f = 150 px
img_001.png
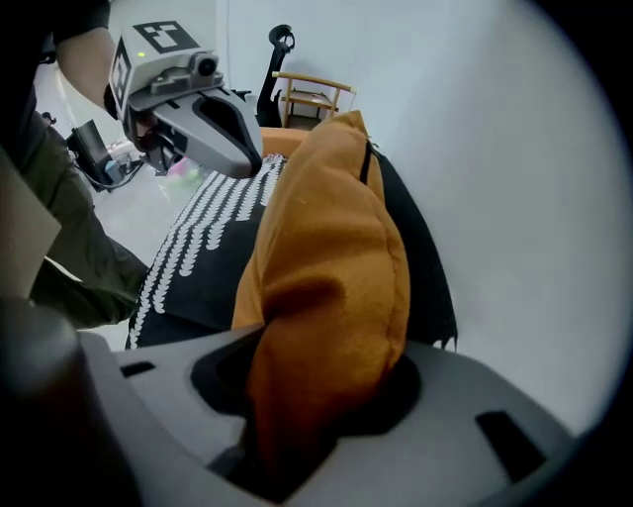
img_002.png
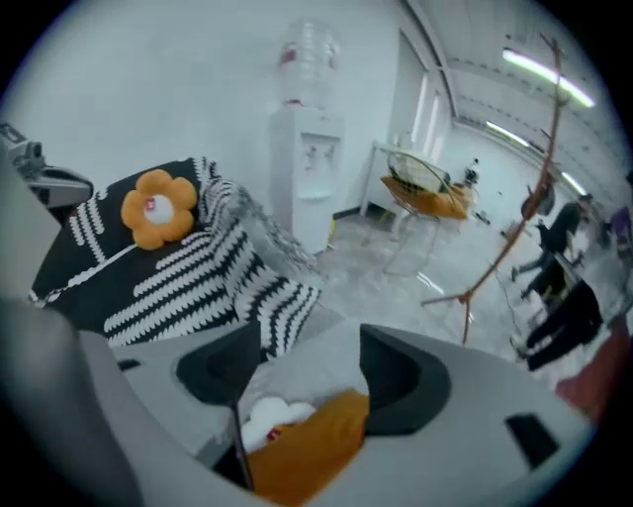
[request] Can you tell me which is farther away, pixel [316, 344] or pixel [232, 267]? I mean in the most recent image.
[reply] pixel [316, 344]
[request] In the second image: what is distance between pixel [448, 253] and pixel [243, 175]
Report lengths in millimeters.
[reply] approx. 2062 millimeters
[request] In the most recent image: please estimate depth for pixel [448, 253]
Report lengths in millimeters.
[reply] approx. 1339 millimeters
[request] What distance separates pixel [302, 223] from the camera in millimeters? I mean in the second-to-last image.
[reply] approx. 93 millimeters
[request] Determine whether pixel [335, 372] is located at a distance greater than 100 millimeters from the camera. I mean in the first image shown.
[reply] no
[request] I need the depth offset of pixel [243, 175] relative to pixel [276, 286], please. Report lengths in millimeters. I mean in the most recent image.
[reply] approx. 435 millimeters
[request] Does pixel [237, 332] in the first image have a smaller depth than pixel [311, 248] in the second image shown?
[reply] yes
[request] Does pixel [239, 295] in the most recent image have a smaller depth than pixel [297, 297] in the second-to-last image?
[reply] no
